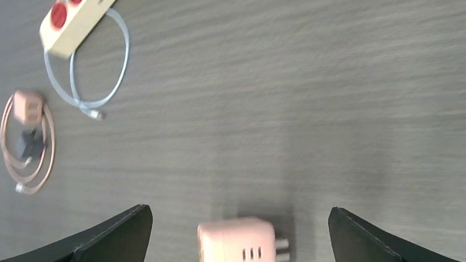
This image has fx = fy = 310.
> With the picture turned half a revolution, where would the gripper lie relative to the beige power strip, right or left?
left
> Ranking the objects by how close they appear to the image's bottom edge, closest first, does the peach cube socket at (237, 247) rank above the beige power strip?
yes
> To check whether a tray fits between them, you run a ruler from the peach cube socket toward the beige power strip. Which way in the picture does it point, left or right?
left
> Assuming identical actual sizes, which would cover more pixels: the peach cube socket or the beige power strip?
the peach cube socket
> To stretch a string straight from the camera to one object, which needs the shorter string, the beige power strip or the peach cube socket?
the peach cube socket
